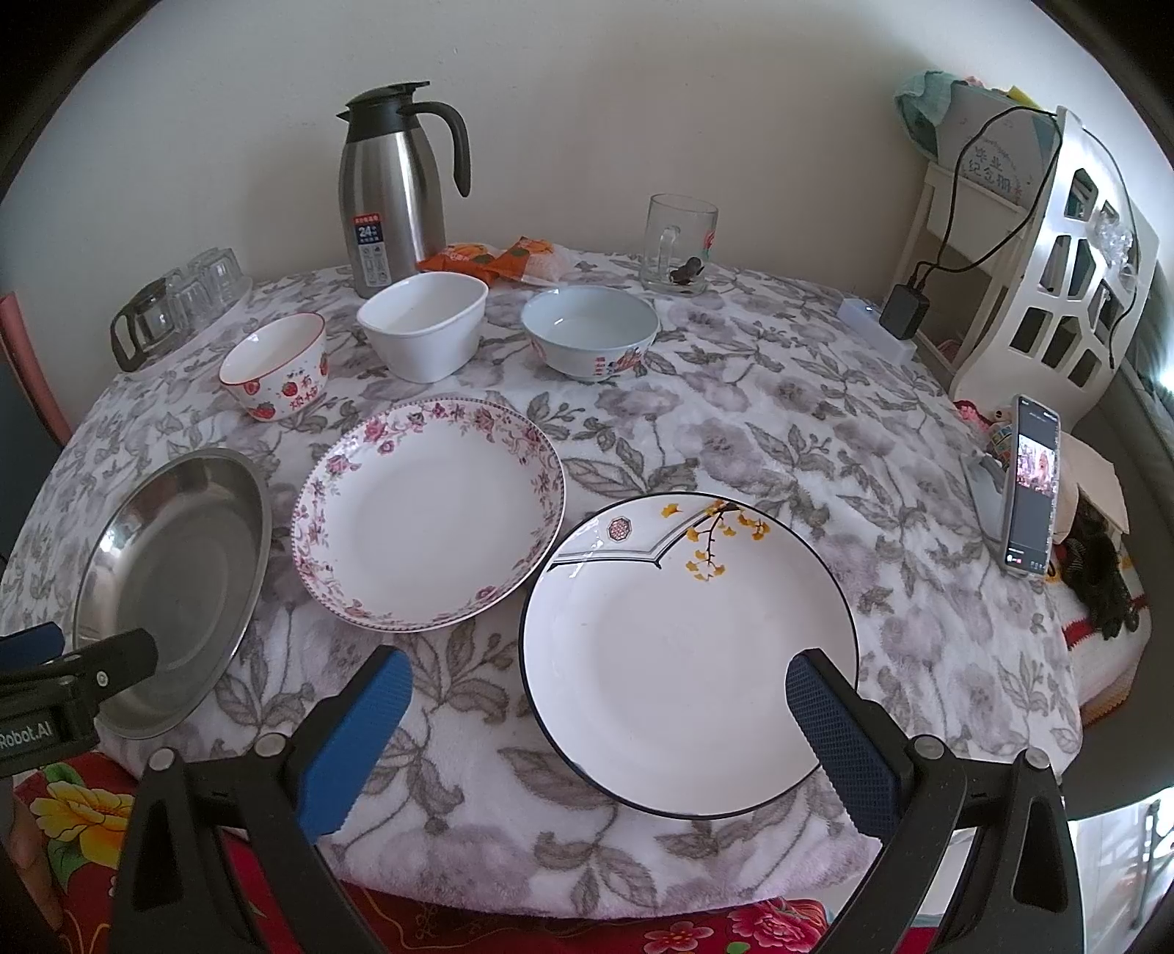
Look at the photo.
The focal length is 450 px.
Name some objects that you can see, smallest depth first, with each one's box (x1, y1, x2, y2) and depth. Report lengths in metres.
white plate with black rim: [519, 493, 858, 818]; 0.241 m
pink floral plate: [291, 396, 565, 633]; 0.281 m
light blue bowl: [521, 285, 659, 382]; 0.378 m
black power adapter: [880, 284, 930, 340]; 0.412 m
clear glass mug: [640, 194, 718, 294]; 0.419 m
orange snack packet: [488, 236, 575, 285]; 0.453 m
orange snack packet: [418, 243, 500, 285]; 0.455 m

